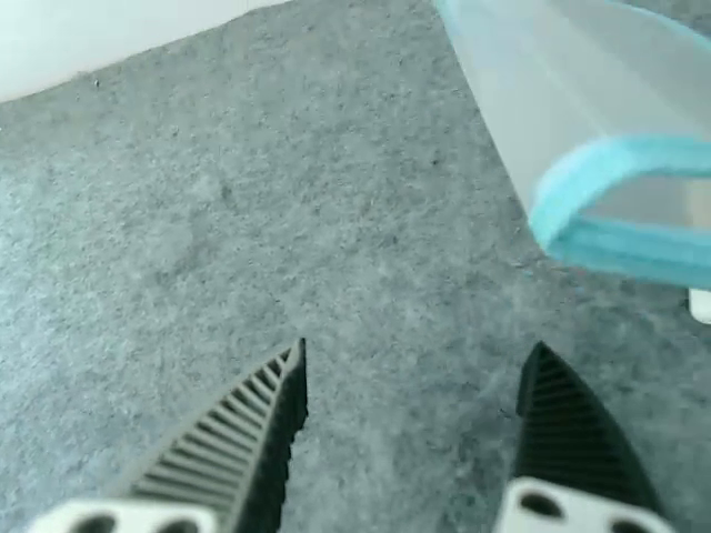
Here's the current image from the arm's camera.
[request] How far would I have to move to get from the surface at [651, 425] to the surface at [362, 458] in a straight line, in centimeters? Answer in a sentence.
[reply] Taking depth into account, the surface at [651, 425] and the surface at [362, 458] are 10.4 cm apart.
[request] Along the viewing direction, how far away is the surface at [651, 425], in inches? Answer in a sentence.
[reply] The surface at [651, 425] lies at roughly 6.9 in from the camera.
